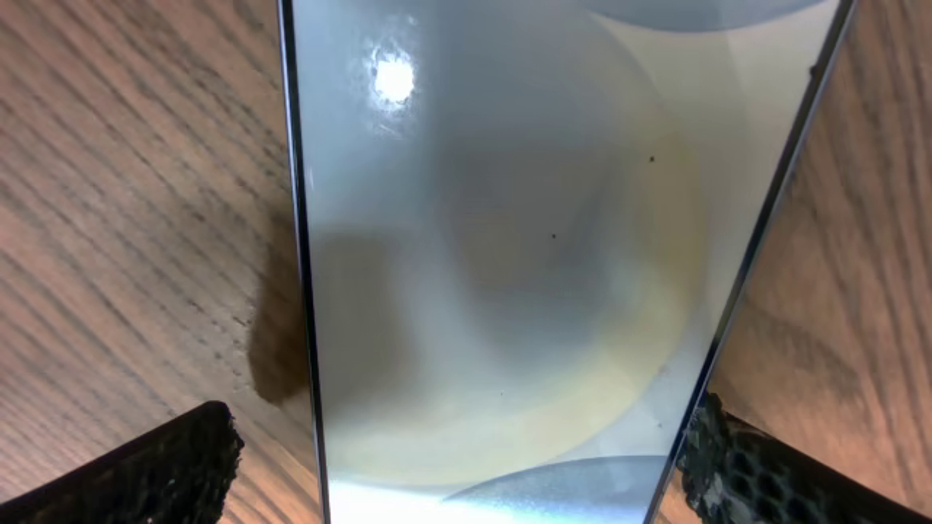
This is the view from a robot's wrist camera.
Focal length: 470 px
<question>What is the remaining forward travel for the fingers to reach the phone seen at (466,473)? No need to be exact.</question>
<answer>roughly 7 mm</answer>
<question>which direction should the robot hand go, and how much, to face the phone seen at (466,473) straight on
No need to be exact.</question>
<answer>1 mm right, then 21 mm down</answer>
